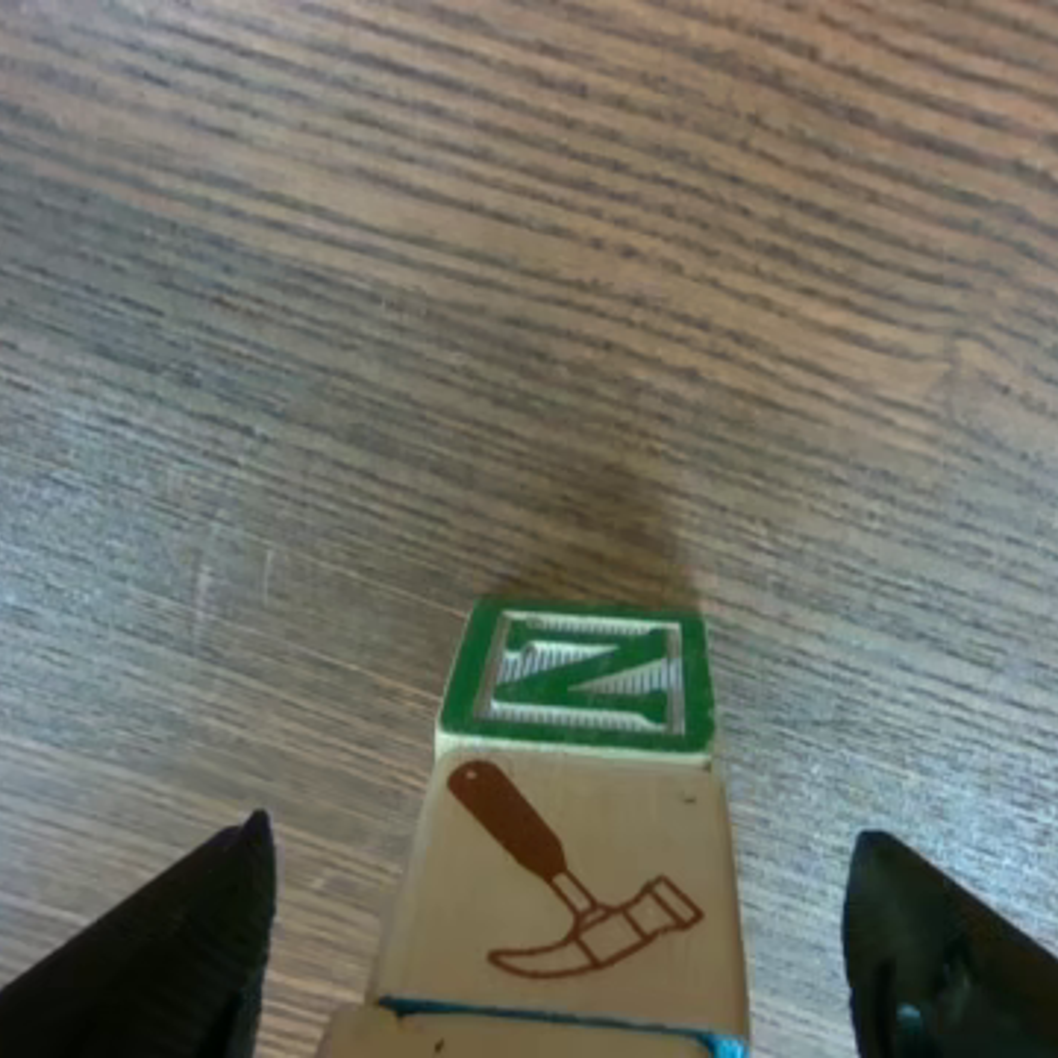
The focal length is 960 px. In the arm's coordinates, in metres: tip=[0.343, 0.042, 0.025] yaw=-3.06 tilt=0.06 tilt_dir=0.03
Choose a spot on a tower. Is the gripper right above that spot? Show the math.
Tower: at (574, 771)
Spot straight below the gripper: (573, 672)
Gap right in the image ≈ 0.002 m
Gap up in the image ≈ 0.011 m, after correcting for the viewing angle (in raw pixels, the point is below the landing spot)
Image right, in the arm's axes = (cos(yaw), sin(yaw)) = (cos(-3.06), sin(-3.06)) = (-0.997, -0.082)
Image up, in the arm's axes = (-sin(yaw), cos(yaw)) = (0.082, -0.997)
Move = gap right × image right + gap up × image up = 0.002 × (-0.997, -0.082) + 0.011 × (0.082, -0.997) = (-0.001, -0.011) m
Target = tip + move = (0.343, 0.042) + (-0.001, -0.011) = (0.342, 0.031) m
Distance to move = √((-0.001)² + (-0.011)²) = 0.011 m
Lined up (within 0.02 m)? 0.011 < 0.02, so yes
